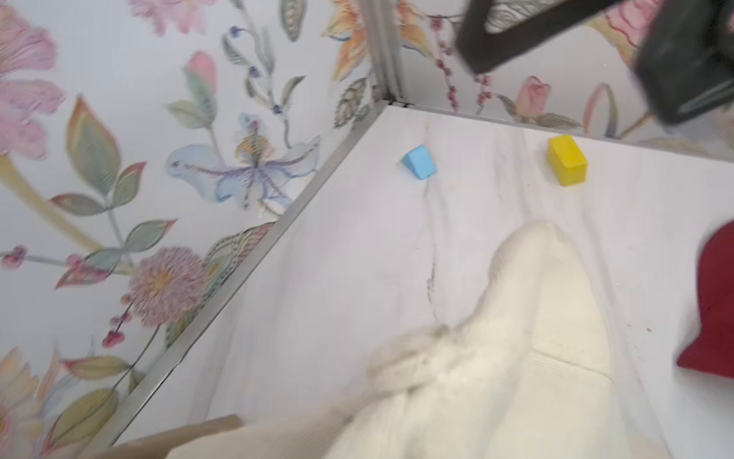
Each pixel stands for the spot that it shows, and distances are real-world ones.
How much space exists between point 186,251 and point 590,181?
0.501 meters

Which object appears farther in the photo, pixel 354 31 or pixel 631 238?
pixel 354 31

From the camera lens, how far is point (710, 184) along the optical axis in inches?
18.47

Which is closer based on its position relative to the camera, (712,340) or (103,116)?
(712,340)

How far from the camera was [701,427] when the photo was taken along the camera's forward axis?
1.023 feet

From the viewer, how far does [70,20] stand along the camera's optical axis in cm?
41.8

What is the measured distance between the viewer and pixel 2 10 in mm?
382

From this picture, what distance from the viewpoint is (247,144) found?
59.3cm

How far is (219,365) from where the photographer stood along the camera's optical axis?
475 mm

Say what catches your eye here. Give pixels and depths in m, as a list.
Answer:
- blue block (418,160): 0.593 m

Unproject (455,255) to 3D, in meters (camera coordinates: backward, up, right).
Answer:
(-0.495, -0.029, 0.105)

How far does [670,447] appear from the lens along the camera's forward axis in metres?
0.310

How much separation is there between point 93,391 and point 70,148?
22.4cm

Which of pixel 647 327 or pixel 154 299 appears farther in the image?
pixel 154 299

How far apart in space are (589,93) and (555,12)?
536 millimetres

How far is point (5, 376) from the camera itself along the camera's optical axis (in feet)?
1.365

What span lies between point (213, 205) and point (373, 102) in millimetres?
345

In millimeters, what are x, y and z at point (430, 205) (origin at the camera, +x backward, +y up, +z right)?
(-557, 28, 85)
